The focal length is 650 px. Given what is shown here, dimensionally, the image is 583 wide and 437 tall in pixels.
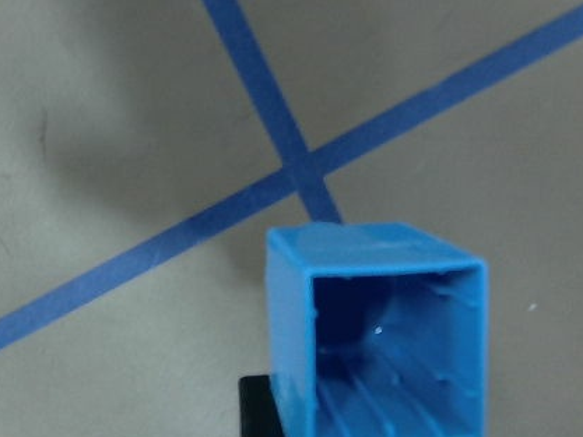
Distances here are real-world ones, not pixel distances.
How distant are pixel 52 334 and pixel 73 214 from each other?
0.146ft

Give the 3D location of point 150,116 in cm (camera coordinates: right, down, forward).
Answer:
(-4.6, -3.3, 20.5)

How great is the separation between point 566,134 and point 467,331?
0.12m

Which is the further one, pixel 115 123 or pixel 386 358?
pixel 115 123

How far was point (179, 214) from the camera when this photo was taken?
21.7 centimetres

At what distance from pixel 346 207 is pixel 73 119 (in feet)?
0.32

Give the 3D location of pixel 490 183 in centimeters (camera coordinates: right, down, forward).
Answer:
(6.9, -1.2, 23.3)

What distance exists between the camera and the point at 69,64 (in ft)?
0.64

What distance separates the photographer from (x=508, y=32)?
8.56 inches

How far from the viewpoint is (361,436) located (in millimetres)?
130

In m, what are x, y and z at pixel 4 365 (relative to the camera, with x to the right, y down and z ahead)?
(-0.100, 0.051, 0.222)

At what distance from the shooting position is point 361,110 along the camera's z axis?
0.22 meters

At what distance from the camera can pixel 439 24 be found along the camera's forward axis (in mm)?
212

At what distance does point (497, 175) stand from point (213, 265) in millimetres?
104

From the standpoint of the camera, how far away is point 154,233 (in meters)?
0.22

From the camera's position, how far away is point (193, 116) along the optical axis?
208mm

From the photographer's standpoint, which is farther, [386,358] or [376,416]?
[386,358]

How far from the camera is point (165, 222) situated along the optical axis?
21.7 cm

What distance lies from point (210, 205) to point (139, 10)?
0.07m

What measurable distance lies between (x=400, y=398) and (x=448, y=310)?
0.071 feet

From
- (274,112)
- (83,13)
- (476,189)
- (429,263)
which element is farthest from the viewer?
(476,189)

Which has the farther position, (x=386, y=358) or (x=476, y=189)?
(x=476, y=189)

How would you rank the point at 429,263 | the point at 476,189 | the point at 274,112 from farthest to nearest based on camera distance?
the point at 476,189 → the point at 274,112 → the point at 429,263
